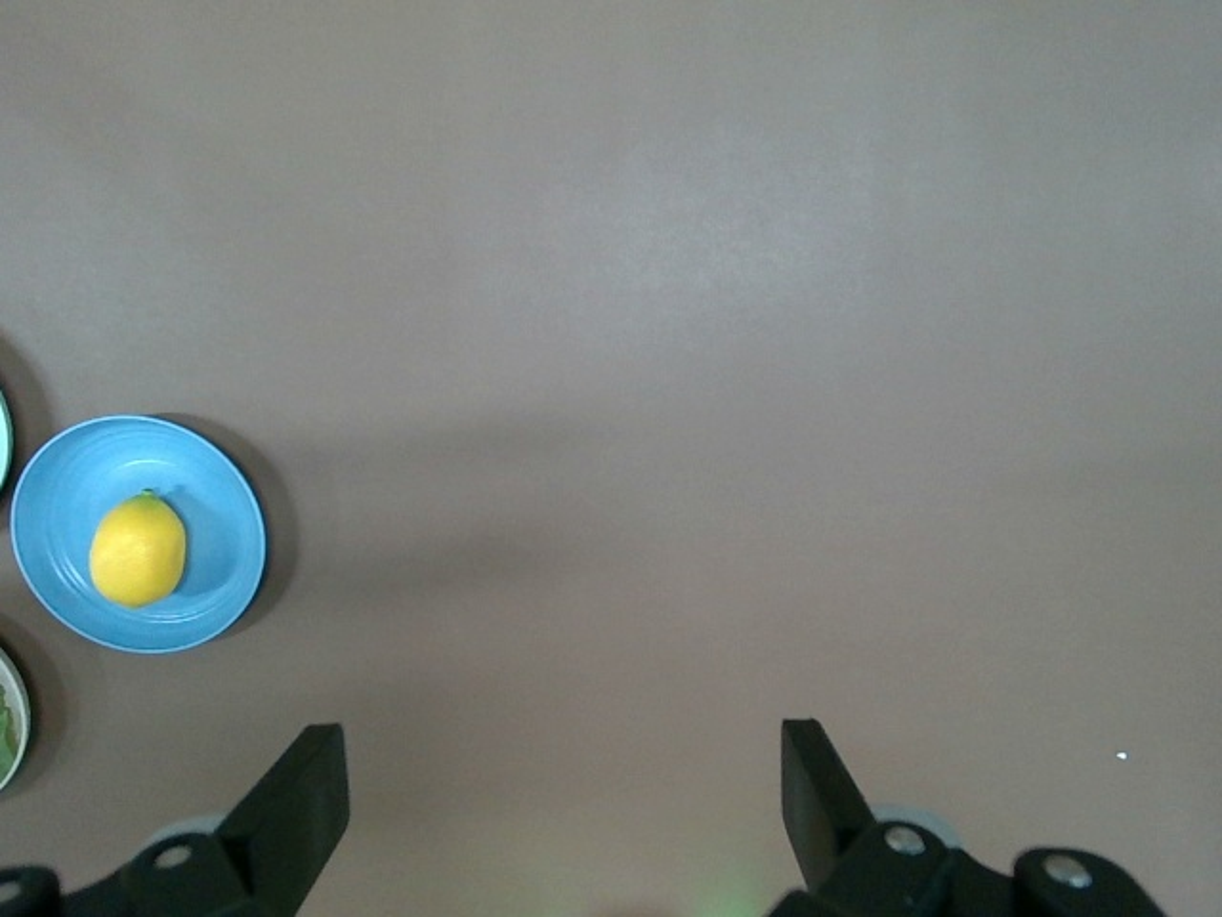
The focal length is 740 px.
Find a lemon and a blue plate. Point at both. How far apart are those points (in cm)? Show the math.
Lemon: at (138, 554), depth ~ 55.2 cm
Blue plate: at (100, 463), depth ~ 58.9 cm
Offset in the image plane ~ 8.8 cm
Depth offset = 58.9 - 55.2 = 3.7 cm
Total distance = sqrt(offset in the image plane**2 + depth offset**2) = sqrt(8.8**2 + 3.7**2) = 9.5 cm
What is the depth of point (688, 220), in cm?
58.2
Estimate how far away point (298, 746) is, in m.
0.14
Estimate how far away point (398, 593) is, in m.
0.63
